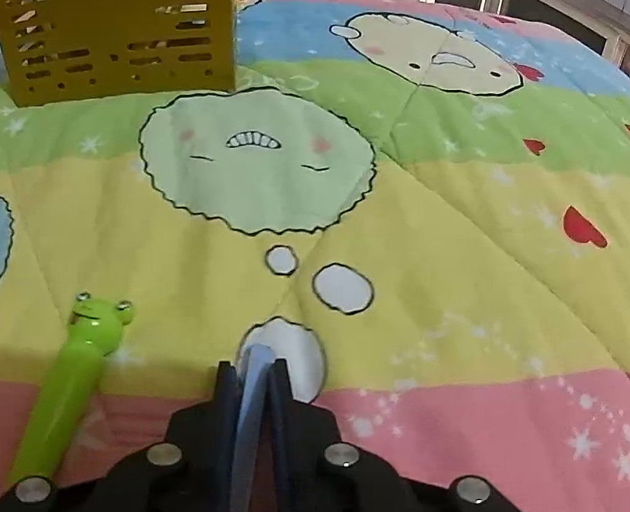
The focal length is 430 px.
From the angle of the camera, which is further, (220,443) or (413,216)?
(413,216)

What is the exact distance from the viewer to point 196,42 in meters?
0.220

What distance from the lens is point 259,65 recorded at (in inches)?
10.30

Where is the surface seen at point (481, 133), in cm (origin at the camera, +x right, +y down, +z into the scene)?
(9.7, -6.9, 22.5)

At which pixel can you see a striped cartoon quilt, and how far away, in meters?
(457, 235), 0.172 meters

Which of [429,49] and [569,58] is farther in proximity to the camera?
[569,58]

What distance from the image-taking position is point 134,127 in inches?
7.90

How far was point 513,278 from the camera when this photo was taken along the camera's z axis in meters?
0.159

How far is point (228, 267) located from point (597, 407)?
14.6 centimetres

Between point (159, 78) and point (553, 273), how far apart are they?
0.234 meters

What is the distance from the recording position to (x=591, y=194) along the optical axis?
0.649ft

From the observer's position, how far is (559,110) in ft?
0.855

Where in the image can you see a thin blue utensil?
(240,464)

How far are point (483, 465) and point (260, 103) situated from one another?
0.201 meters

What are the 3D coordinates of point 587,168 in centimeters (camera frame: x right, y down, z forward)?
(16.4, -5.0, 21.4)

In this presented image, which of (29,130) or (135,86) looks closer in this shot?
(29,130)

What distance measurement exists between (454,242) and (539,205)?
59 millimetres

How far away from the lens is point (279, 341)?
0.134 m

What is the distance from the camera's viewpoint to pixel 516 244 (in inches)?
6.76
